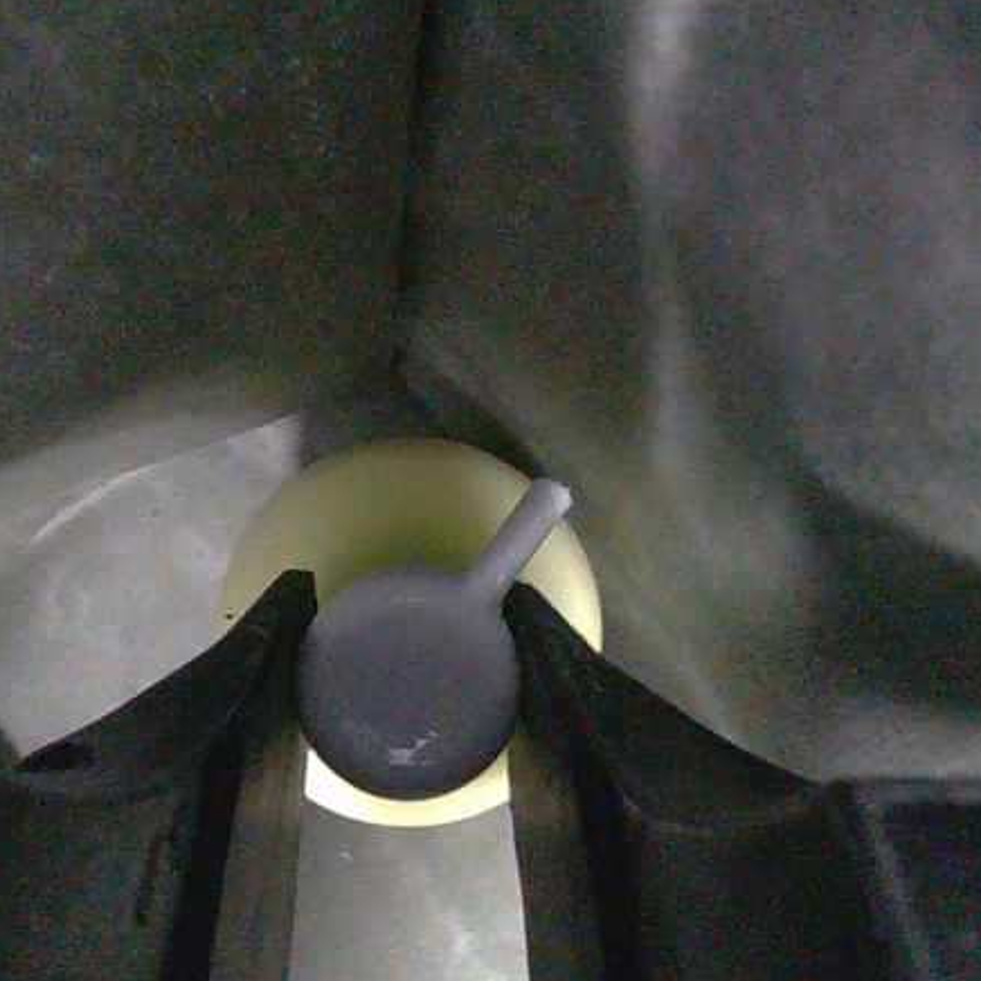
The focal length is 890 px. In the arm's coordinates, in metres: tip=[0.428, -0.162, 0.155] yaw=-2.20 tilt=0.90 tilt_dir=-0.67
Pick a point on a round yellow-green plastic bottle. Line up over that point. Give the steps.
Round yellow-green plastic bottle: pixel (381, 500)
Going straight down, the gripper lands at: (429, 598)
Error right in the picture: about -0.009 m
Error up in the picture: about 0.017 m
Picture right, in the arm's axes = (cos(yaw), sin(yaw)) = (cos(-2.20), sin(-2.20)) = (-0.589, -0.808)
Picture up, in the arm's axes = (-sin(yaw), cos(yaw)) = (0.808, -0.589)
Move = error right * picture right + error up * picture up = -0.009 * (-0.589, -0.808) + 0.017 * (0.808, -0.589) = (0.019, -0.003) m
Target = tip + move = (0.428, -0.162) + (0.019, -0.003) = (0.447, -0.165) m
Length of the move = sqrt(0.019^2 + (-0.003)^2) = 0.019 m
Lined up before the move (within 0.02 m)? 0.019 < 0.02, so yes
